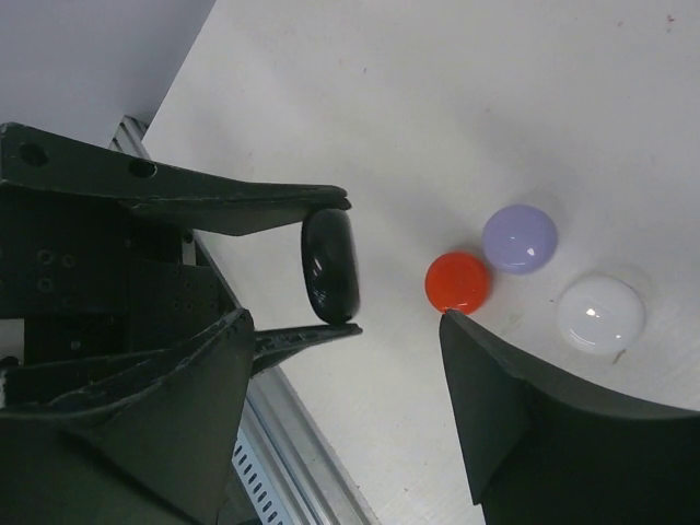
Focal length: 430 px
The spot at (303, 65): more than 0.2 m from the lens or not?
yes
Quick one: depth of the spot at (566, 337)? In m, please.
approximately 0.274 m
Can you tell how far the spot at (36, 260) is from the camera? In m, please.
approximately 0.142 m
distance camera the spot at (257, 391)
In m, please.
approximately 0.450 m
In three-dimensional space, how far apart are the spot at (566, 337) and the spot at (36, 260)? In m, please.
approximately 0.283 m
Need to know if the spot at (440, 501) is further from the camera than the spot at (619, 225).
yes
